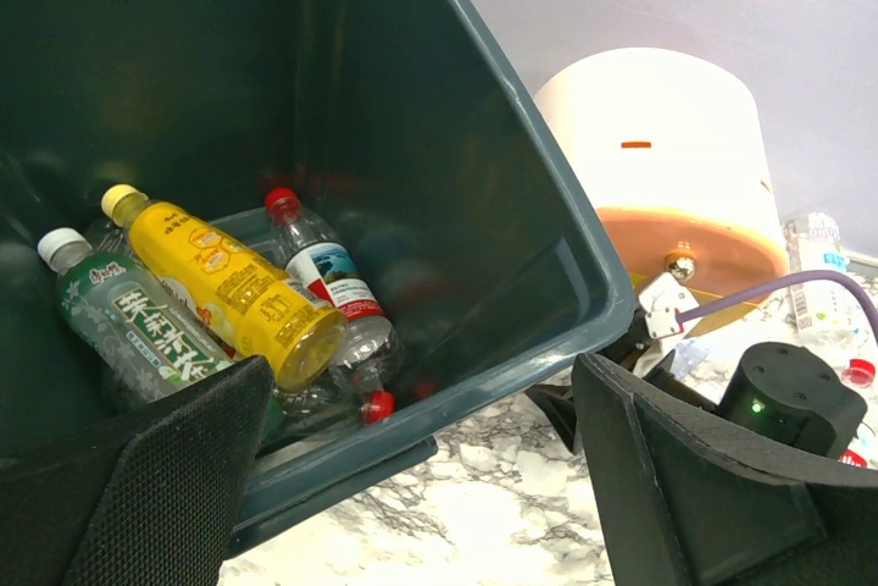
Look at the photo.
Query: In this photo, which edge of the yellow bottle near (242, 293) faces toward the marble near (482, 519): right or left?
Result: right
Query: Explaining to a person looking back at the camera: is the yellow bottle near (242, 293) on their right or left relative to the marble near (482, 519)?
Result: right
Query: A scanner reads this picture one horizontal line at a time, beginning with the top line. Which of the marble near (482, 519) or the yellow bottle near (242, 293) does it reach first?
Result: the yellow bottle
Query: In a NumPy image array indexed as img[row, col] with row 0 at the top, is the row index of the marble near (482, 519) larger than that of the yellow bottle near (242, 293)?
Result: yes
